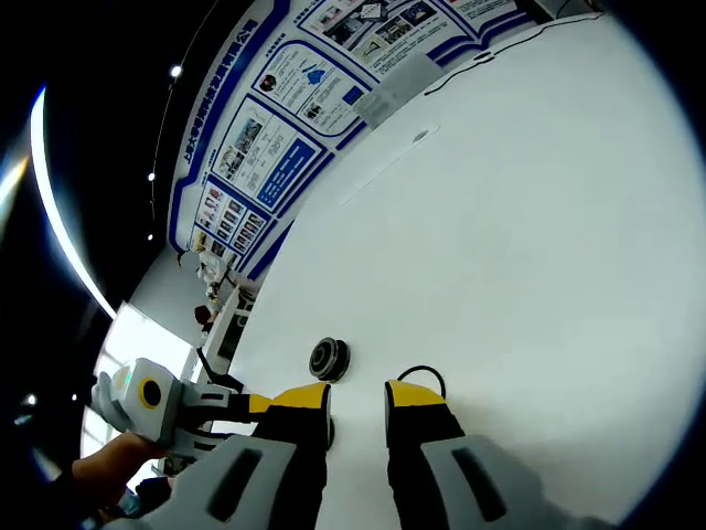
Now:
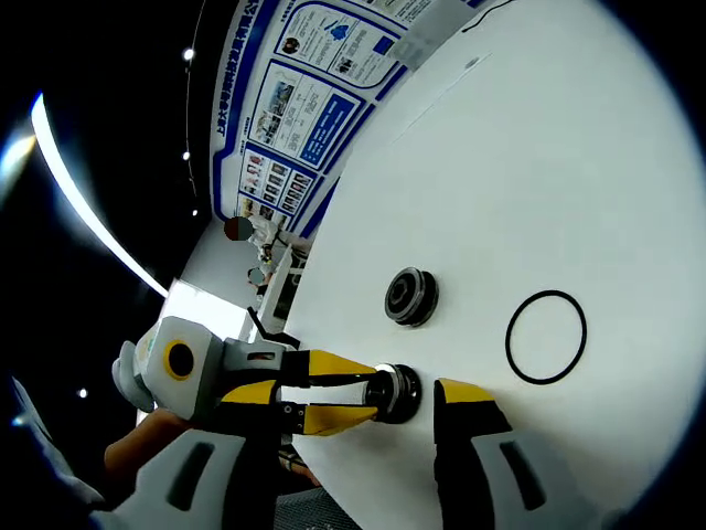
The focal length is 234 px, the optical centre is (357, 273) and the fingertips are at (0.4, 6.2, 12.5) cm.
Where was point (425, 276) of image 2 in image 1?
[339, 345]
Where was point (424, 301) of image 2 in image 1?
[336, 365]
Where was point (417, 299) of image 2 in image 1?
[331, 363]
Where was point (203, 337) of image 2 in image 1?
[167, 377]
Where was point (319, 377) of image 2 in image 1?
[256, 414]
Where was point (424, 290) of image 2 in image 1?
[336, 357]
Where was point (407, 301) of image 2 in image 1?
[324, 364]
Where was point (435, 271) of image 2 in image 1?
[348, 339]
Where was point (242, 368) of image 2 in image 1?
[197, 404]
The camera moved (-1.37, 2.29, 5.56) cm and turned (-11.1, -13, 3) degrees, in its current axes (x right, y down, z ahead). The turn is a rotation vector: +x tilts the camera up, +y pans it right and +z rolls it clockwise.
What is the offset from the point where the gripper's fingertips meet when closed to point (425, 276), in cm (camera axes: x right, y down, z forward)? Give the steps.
Same point in image 1: (339, 345)
Lens distortion: too large to triangulate
Estimated depth: about 16.1 cm
Right of the camera = (x - centre x) * depth / focal length = (425 - 357) * 16.1 / 234 = 4.7 cm
Down from the camera = (y - centre y) * depth / focal length = (276 - 273) * 16.1 / 234 = 0.2 cm
From the fingertips = (right, down, depth) - fingertips = (4.7, 0.2, 16.1) - (0.4, 6.2, 12.5) = (4.3, -6.0, 3.6) cm
Would the fingertips close on that exact spot? no
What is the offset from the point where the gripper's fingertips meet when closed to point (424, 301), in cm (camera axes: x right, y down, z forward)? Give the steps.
Same point in image 1: (336, 365)
Lens distortion: too large to triangulate
Estimated depth: about 15.3 cm
Right of the camera = (x - centre x) * depth / focal length = (424 - 357) * 15.3 / 234 = 4.4 cm
Down from the camera = (y - centre y) * depth / focal length = (301 - 273) * 15.3 / 234 = 1.8 cm
From the fingertips = (right, down, depth) - fingertips = (4.4, 1.8, 15.3) - (0.4, 6.2, 12.5) = (4.0, -4.4, 2.8) cm
Would the fingertips close on that exact spot? no
